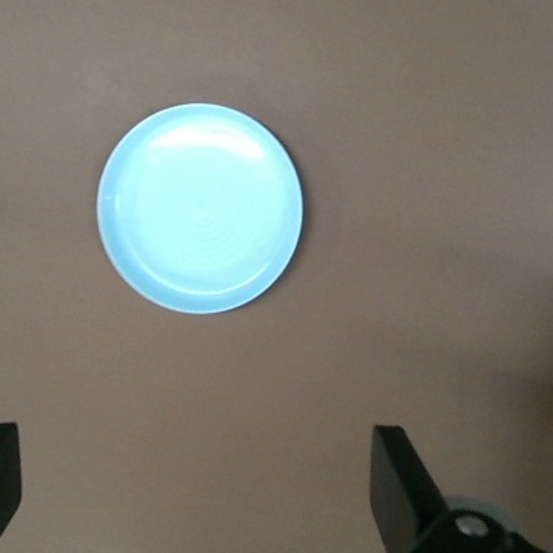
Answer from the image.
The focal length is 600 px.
- remaining end effector advance to the light blue plate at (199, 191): 0.38 m.
